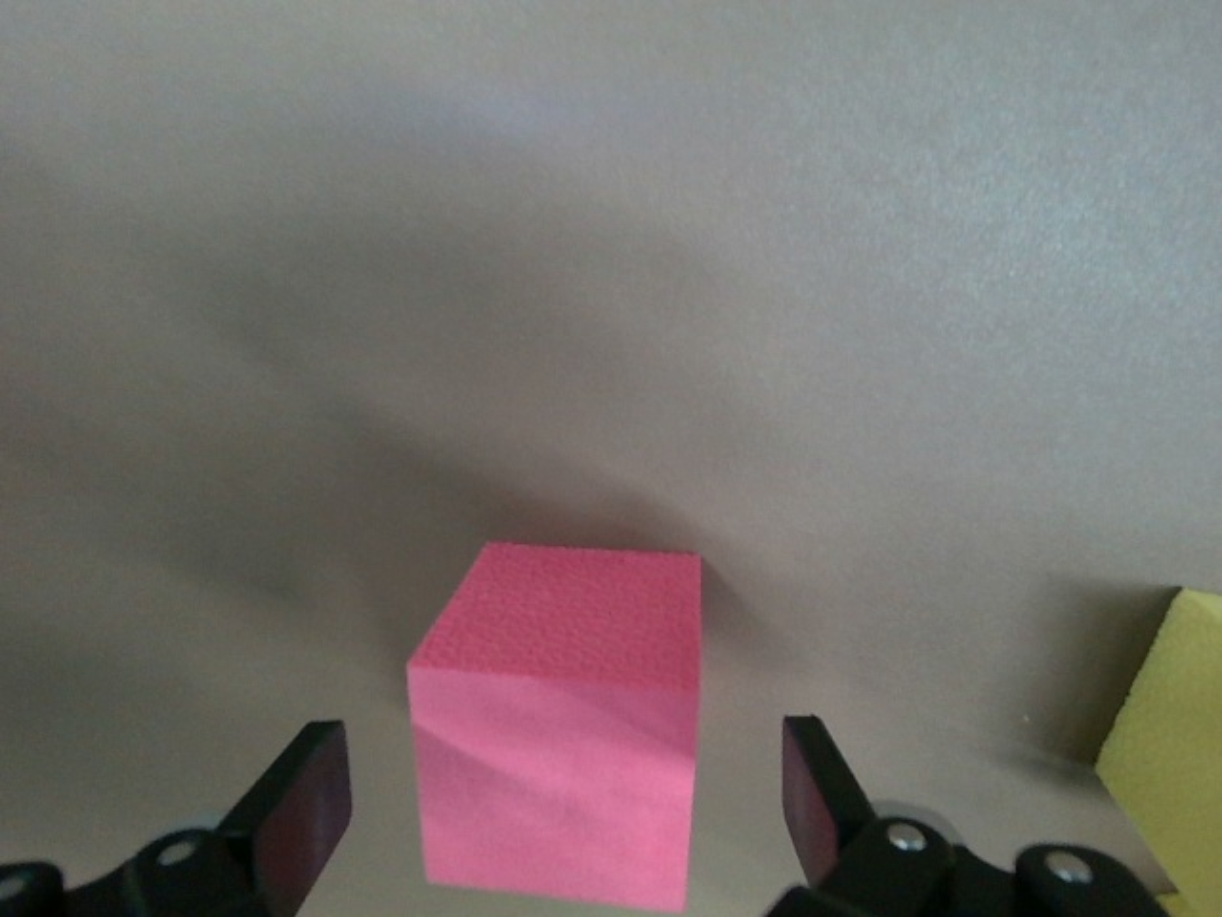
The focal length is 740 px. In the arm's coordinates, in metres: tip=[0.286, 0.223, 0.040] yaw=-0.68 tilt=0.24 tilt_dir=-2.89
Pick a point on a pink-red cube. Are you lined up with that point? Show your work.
Pink-red cube: pixel (560, 723)
Where the gripper would land: (567, 730)
Offset right in the image ≈ 0.001 m
Offset up in the image ≈ 0.013 m
Image right, in the arm's axes = (cos(yaw), sin(yaw)) = (cos(-0.68), sin(-0.68)) = (0.778, -0.629)
Image up, in the arm's axes = (-sin(yaw), cos(yaw)) = (0.629, 0.778)
Move = offset right × image right + offset up × image up = 0.001 × (0.778, -0.629) + 0.013 × (0.629, 0.778) = (0.009, 0.009) m
New position = tip + move = (0.286, 0.223) + (0.009, 0.009) = (0.295, 0.232) m
Distance to move = √(0.009² + 0.009²) = 0.013 m
Lined up (within 0.02 m)? 0.013 < 0.02, so yes
